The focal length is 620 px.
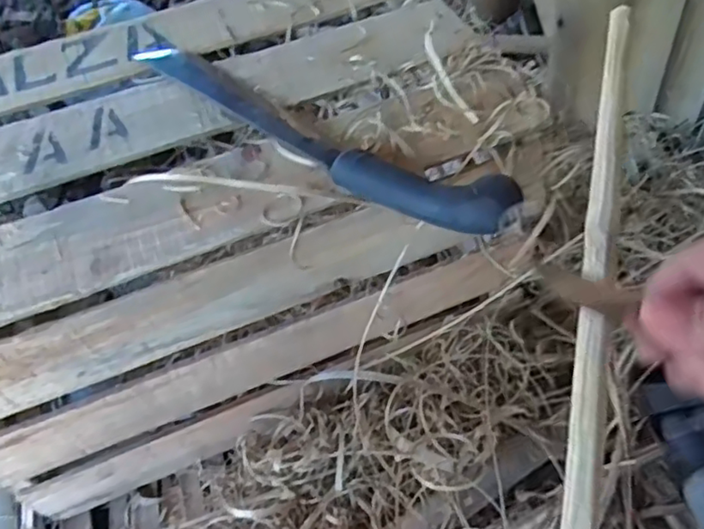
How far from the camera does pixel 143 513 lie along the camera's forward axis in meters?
0.732

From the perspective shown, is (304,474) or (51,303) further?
(304,474)

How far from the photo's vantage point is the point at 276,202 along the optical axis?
1.600ft

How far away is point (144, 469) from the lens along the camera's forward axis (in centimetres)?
70.0

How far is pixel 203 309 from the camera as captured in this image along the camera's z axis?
1.672 ft

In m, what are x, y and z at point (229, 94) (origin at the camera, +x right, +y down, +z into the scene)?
(-0.111, -0.154, 0.558)

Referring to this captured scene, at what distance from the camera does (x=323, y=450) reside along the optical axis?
2.118 feet

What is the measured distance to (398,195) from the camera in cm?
45.3

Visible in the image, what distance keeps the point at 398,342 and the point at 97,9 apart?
853mm

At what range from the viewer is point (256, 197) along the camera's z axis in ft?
1.606

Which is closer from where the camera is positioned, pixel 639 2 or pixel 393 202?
pixel 393 202

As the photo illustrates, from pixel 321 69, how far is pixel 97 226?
9.64 inches

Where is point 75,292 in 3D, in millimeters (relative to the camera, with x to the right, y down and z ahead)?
(-205, 21, 457)

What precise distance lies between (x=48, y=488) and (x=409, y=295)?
0.423m

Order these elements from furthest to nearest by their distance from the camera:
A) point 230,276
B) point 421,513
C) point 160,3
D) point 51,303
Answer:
1. point 160,3
2. point 421,513
3. point 230,276
4. point 51,303

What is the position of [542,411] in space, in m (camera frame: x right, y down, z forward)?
(0.198, 0.153, 0.642)

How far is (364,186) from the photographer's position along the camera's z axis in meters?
0.464

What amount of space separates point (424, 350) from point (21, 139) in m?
0.448

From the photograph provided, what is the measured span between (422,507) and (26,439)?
378 mm

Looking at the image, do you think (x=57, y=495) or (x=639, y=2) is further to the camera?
(x=639, y=2)

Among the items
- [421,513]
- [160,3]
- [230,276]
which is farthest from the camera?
[160,3]

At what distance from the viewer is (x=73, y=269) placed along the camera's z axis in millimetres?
467

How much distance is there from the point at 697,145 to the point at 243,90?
0.733 metres
